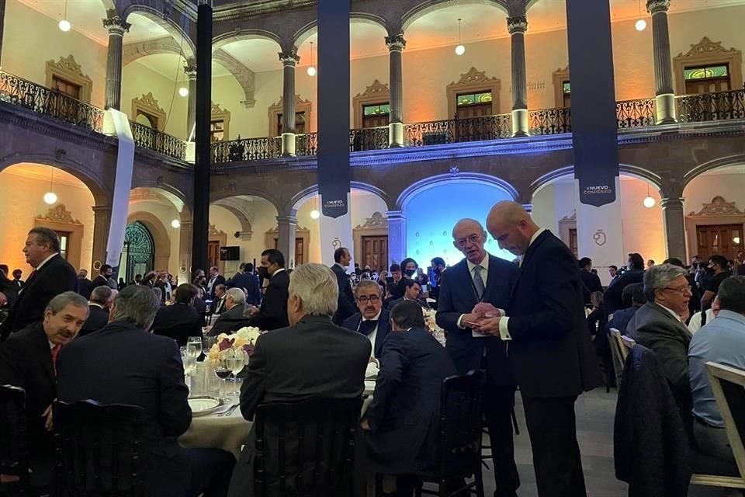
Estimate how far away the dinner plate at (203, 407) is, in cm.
270.5
